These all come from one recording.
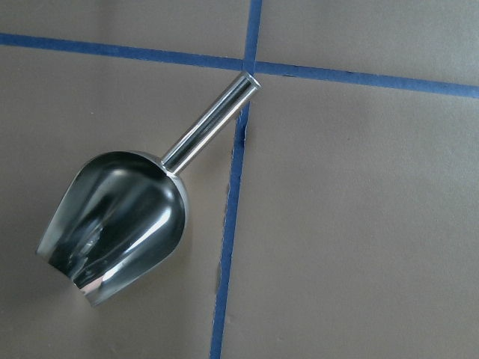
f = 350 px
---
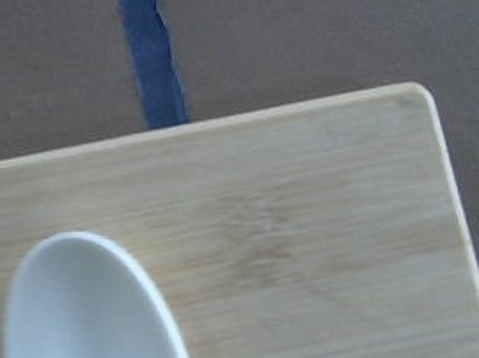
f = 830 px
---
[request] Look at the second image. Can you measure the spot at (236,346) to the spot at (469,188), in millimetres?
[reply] 66 millimeters.
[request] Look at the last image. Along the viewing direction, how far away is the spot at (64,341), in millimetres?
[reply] 154 millimeters.
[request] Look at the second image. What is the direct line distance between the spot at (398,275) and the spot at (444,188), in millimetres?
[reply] 22 millimeters.
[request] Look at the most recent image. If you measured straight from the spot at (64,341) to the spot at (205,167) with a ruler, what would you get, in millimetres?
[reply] 46 millimeters.
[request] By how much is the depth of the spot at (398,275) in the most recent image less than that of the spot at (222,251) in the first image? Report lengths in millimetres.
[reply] 138 millimeters.
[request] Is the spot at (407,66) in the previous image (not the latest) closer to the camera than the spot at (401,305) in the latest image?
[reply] No.
